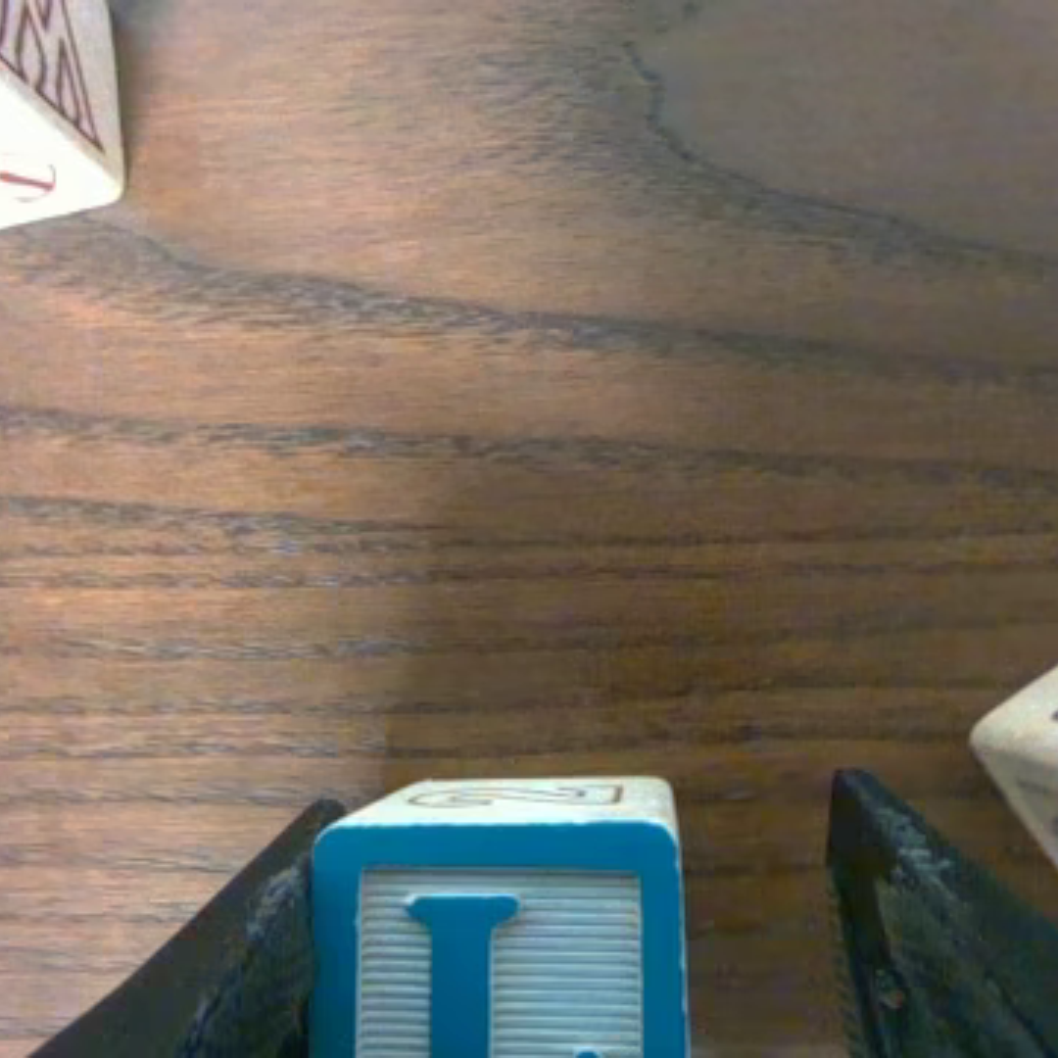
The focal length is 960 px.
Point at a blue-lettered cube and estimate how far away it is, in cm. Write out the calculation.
Position in the image: (498, 886)
Opposite edges: (315, 918), (680, 918)
Apparent span = 680 − 315 = 365 px
True span ≈ 2.8 cm
Depth = focal length × true span / apparent span = 960 × 2.8 / 365 = 7.4 cm
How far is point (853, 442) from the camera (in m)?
0.11
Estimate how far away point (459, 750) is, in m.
0.11
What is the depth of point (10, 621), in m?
0.12
